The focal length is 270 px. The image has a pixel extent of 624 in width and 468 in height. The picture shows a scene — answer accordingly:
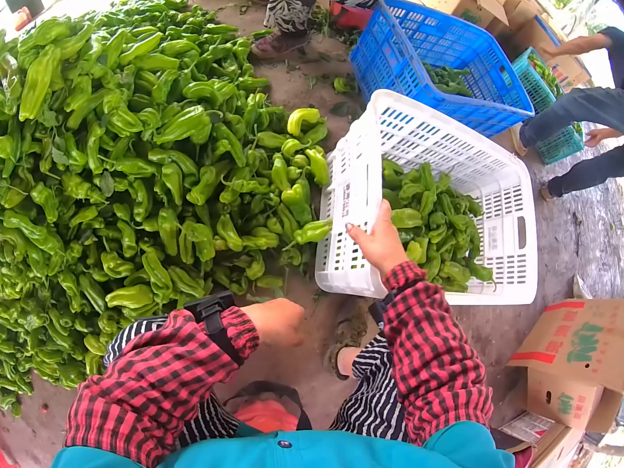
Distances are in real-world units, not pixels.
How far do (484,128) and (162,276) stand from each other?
44.64 inches

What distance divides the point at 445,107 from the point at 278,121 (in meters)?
0.474

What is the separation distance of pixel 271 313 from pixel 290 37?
0.908 metres

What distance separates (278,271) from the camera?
27.80 inches

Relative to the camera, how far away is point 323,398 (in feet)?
2.324

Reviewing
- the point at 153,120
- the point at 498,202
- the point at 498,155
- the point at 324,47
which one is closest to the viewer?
the point at 153,120

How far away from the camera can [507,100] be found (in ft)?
2.557

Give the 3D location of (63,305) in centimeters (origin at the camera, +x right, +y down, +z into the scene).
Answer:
(-65.6, 19.1, 48.0)

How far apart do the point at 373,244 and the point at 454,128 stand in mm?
432

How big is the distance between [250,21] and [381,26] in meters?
0.532

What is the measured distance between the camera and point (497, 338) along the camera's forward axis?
0.860 meters

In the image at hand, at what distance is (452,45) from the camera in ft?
2.693

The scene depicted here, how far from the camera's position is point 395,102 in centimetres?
51.7

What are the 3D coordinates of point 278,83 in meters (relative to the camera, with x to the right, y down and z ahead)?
(-0.095, -0.492, 0.791)

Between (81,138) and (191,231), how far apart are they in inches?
14.12

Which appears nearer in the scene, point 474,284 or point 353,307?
point 353,307

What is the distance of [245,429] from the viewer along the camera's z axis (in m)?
0.336

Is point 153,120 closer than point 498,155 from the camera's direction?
Yes

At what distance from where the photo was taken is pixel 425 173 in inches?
28.87

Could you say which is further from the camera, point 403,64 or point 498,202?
point 498,202

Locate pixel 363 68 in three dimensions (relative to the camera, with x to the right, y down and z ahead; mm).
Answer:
(195, -573, 813)

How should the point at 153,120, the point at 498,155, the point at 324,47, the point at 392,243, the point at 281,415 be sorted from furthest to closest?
the point at 324,47, the point at 498,155, the point at 281,415, the point at 153,120, the point at 392,243

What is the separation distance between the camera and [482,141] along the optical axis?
0.606m
